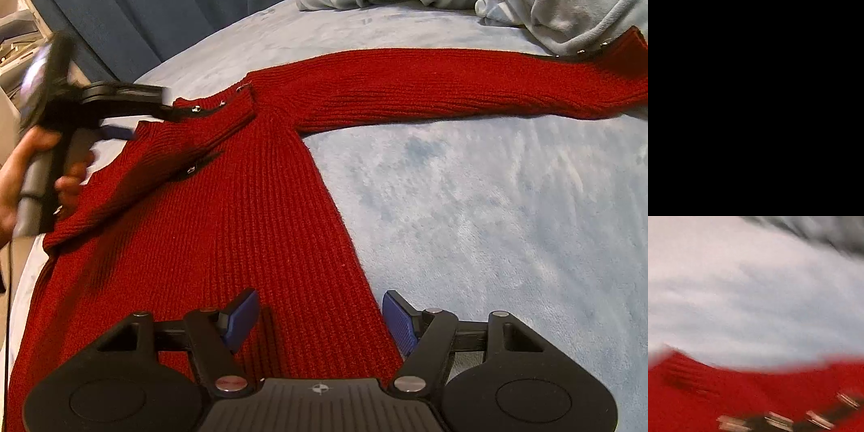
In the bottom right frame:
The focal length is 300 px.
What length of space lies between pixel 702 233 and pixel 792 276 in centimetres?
25.1

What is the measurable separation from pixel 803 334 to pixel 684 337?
12.1 cm

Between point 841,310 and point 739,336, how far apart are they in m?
0.140

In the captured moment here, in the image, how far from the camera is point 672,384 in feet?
0.707

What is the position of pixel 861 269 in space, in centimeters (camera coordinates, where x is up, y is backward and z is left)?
(9.7, -48.7, -17.7)

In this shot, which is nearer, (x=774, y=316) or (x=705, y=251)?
(x=774, y=316)

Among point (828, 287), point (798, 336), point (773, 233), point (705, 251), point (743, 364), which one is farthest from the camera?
point (773, 233)

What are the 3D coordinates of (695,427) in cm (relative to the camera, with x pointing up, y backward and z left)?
(-6.7, -18.5, 3.9)

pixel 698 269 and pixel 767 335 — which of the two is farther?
pixel 698 269

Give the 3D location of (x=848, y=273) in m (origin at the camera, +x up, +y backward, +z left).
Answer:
(0.085, -0.468, -0.149)

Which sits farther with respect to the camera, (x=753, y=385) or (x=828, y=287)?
(x=828, y=287)

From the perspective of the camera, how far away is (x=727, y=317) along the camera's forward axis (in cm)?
33.1

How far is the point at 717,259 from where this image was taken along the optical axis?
476 mm

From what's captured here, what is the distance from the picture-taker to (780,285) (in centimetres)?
40.6

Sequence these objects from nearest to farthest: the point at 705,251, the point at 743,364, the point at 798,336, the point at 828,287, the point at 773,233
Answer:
the point at 743,364 < the point at 798,336 < the point at 828,287 < the point at 705,251 < the point at 773,233

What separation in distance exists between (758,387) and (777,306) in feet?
0.530

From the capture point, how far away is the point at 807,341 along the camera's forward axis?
12.00 inches

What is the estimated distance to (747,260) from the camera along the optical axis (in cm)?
47.8

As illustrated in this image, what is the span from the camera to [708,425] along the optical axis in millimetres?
186

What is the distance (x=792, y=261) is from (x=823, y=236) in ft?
0.640

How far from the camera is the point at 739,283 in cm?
40.6

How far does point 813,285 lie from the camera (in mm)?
415

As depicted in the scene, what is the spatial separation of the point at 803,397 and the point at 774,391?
22 millimetres
